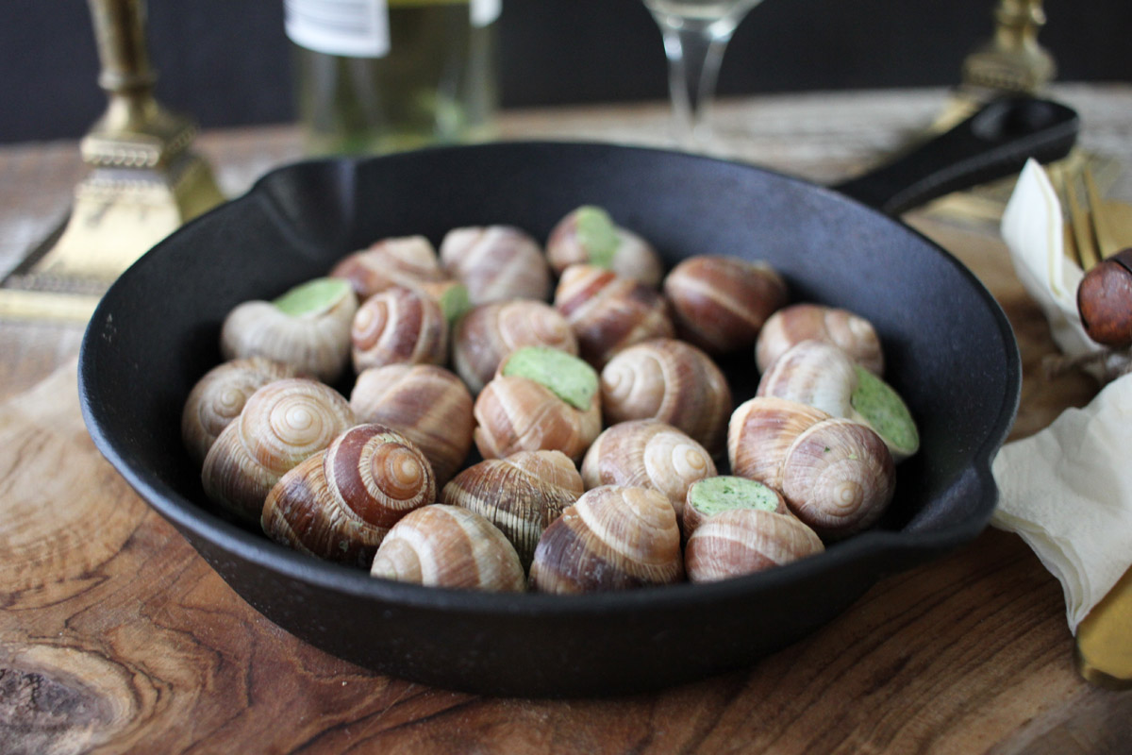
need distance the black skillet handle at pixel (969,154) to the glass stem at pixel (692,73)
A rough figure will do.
16 cm

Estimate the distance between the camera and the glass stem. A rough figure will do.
58 cm

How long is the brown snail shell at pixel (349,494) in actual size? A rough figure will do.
4 cm

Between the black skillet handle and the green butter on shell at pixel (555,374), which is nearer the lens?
The green butter on shell

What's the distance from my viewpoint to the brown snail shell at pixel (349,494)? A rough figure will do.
32 cm

